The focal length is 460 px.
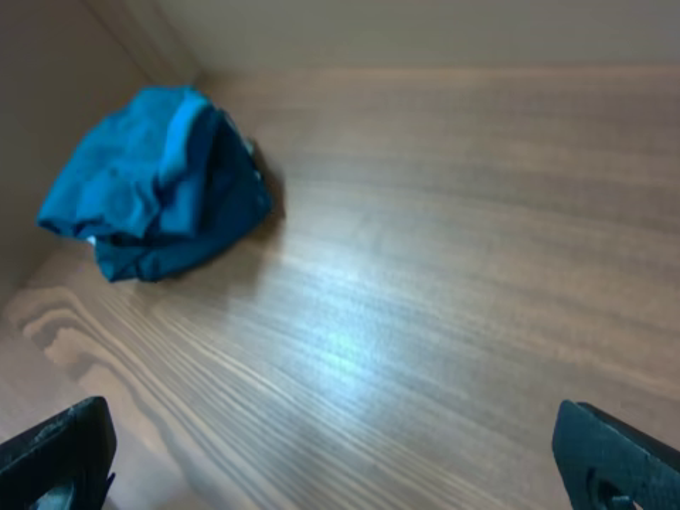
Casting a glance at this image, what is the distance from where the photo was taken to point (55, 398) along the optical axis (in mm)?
643

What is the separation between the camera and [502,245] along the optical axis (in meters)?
0.480

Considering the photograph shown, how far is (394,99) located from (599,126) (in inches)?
11.44

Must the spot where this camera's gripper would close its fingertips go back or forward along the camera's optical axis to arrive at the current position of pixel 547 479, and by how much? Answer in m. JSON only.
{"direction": "forward", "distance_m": 0.259}

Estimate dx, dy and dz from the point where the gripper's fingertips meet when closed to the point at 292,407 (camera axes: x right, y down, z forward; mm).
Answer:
(-50, 125, 386)

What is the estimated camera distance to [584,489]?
8.5cm

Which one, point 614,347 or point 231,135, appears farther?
point 231,135

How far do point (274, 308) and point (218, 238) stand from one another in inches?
5.68

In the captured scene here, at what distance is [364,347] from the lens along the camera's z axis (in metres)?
0.483

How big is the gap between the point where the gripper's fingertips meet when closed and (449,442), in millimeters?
343

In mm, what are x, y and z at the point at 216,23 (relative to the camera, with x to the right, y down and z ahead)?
(-235, -440, 870)

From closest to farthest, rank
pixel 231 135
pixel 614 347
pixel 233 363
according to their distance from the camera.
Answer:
1. pixel 614 347
2. pixel 233 363
3. pixel 231 135

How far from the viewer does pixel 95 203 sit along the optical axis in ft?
1.883

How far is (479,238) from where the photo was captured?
0.498 metres

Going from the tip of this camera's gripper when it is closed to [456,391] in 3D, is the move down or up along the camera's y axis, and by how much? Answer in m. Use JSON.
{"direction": "down", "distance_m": 0.090}

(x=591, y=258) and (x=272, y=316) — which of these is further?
(x=272, y=316)

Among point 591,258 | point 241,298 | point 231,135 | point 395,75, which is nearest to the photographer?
point 591,258

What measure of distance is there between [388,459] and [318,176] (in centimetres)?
39.9

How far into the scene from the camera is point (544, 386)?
0.391 meters

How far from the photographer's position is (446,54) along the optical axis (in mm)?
664

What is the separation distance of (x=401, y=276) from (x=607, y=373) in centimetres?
21.8

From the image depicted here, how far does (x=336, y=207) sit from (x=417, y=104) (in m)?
0.199

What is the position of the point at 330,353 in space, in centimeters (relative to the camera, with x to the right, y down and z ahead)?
(-1.0, 10.6, 49.7)

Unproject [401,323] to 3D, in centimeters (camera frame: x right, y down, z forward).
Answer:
(6.5, 7.2, 48.0)

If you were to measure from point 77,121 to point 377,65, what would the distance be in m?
0.579

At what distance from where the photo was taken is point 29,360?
28.36 inches

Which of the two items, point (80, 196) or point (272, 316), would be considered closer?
point (272, 316)
